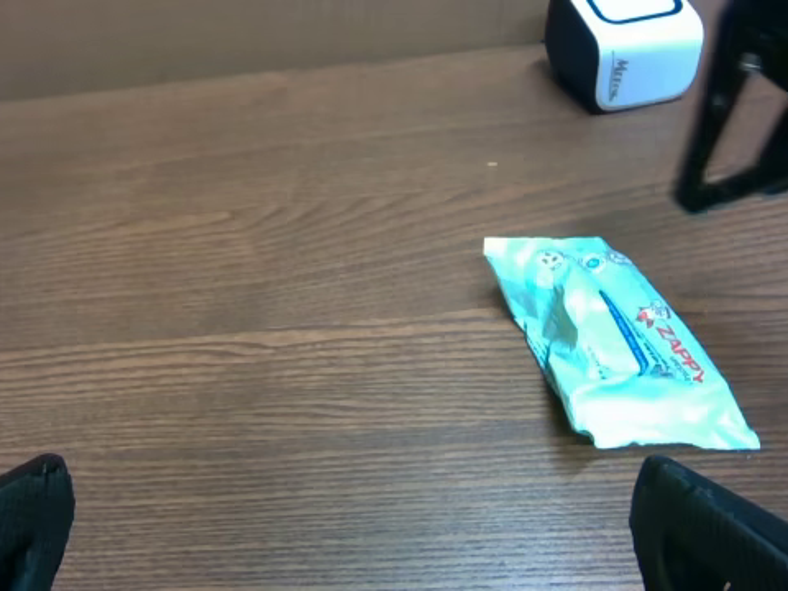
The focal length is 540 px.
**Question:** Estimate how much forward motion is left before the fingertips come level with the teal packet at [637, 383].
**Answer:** It's 12.2 cm.

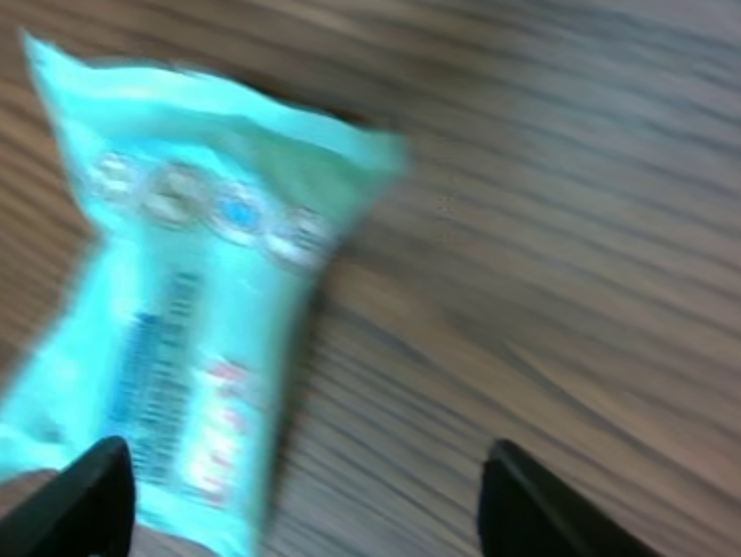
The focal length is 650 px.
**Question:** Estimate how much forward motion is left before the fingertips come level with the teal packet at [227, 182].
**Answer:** It's 5.9 cm.

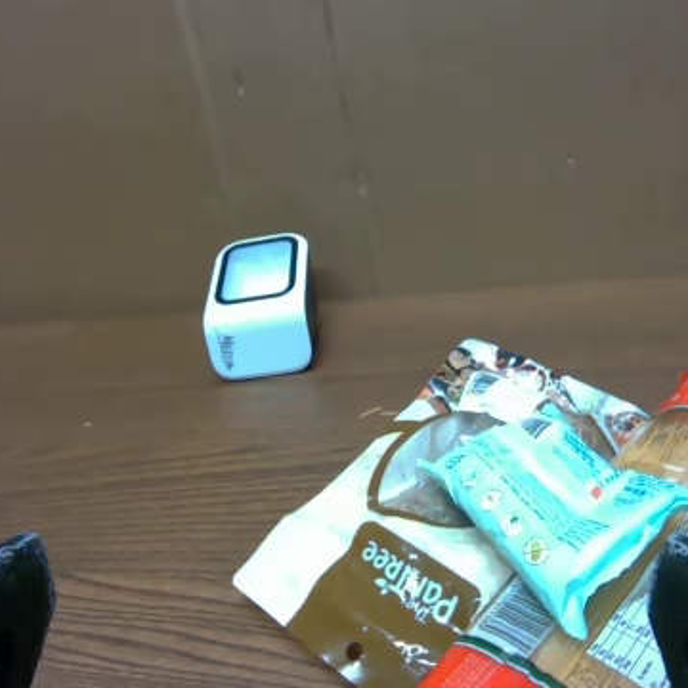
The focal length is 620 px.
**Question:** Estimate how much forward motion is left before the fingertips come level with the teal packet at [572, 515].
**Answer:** It's 13.7 cm.

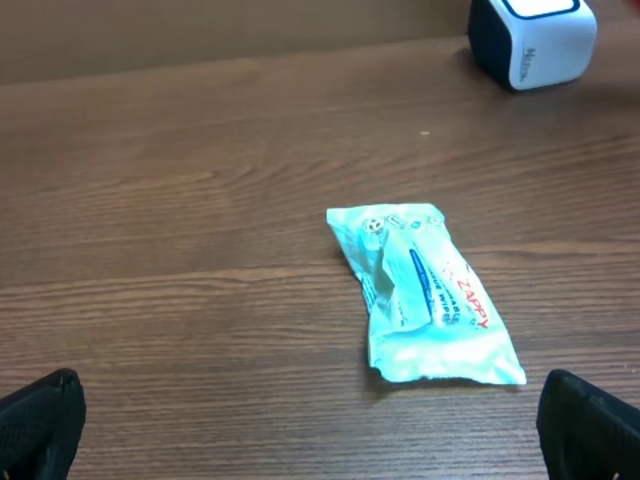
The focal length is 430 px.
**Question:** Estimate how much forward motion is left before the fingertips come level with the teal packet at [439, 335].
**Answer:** It's 11.7 cm.

